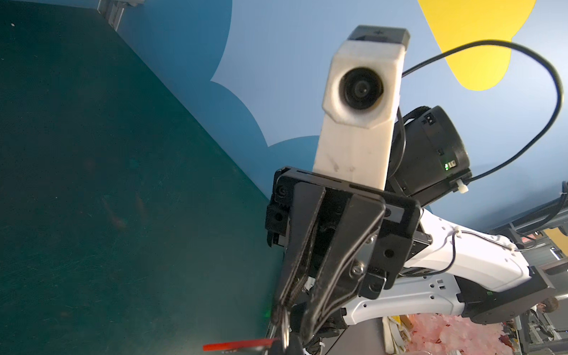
Along the viewing direction, how far away is point (346, 70) (inches)? Round it. 6 inches
Using depth, how far is point (70, 72) from point (426, 14) (inches)? Round it. 26 inches
Next: point (426, 14) or point (391, 271), which is closer to the camera? point (391, 271)
Say the depth of point (70, 72). (Unit: inches) Round it. 18 inches
Relative to the camera, is point (131, 155) nearer than point (204, 29)? (yes/no) yes
Let me know the depth of point (198, 112). (Unit: inches) Round it. 27 inches
